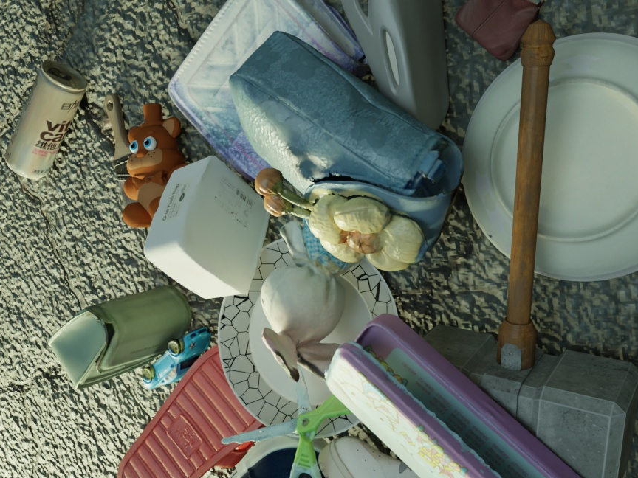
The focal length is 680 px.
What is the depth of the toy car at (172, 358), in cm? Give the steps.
Opposite edges: (207, 327), (146, 388)
Real span ≈ 9.4 cm
Span in pixels = √((207 - 146)² + (388 - 327)²) = 86 px
Depth = focal length × real span / span in pixels = 680 × 9.4 / 86 = 74.3 cm
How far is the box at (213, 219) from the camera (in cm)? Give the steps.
Opposite edges: (233, 171), (187, 289)
Real span ≈ 12.1 cm
Span in pixels = √((233 - 187)² + (289 - 171)²) = 127 px
Depth = focal length × real span / span in pixels = 680 × 12.1 / 127 = 64.8 cm
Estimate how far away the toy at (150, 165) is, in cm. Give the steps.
Opposite edges: (158, 103), (147, 227)
Real span ≈ 13.0 cm
Span in pixels = √((158 - 147)² + (227 - 103)²) = 124 px
Depth = focal length × real span / span in pixels = 680 × 13.0 / 124 = 71.3 cm
